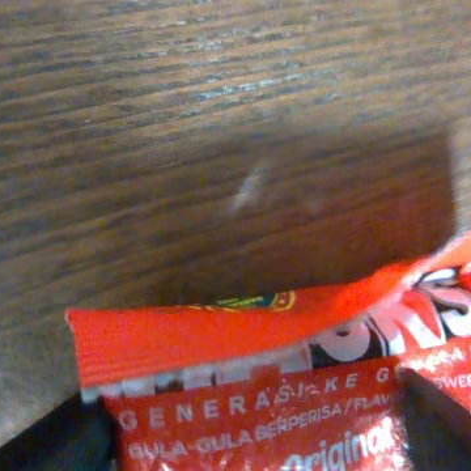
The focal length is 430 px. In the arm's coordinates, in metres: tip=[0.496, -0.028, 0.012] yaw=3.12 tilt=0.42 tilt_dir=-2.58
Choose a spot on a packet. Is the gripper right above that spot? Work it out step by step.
Packet: at (244, 383)
Going straight down, the gripper lands at: (258, 389)
Gap right in the image ≈ -0.007 m
Gap up in the image ≈ 0.011 m
Image right, in the arm's axes = (cos(yaw), sin(yaw)) = (cos(3.12), sin(3.12)) = (-1.000, 0.022)
Image up, in the arm's axes = (-sin(yaw), cos(yaw)) = (-0.022, -1.000)
Move = gap right * image right + gap up * image up = -0.007 * (-1.000, 0.022) + 0.011 * (-0.022, -1.000) = (0.007, -0.011) m
New position = tip + move = (0.496, -0.028) + (0.007, -0.011) = (0.503, -0.039) m
Distance to move = sqrt(0.007^2 + (-0.011)^2) = 0.013 m
Lined up (within 0.02 m)? 0.013 < 0.02, so yes
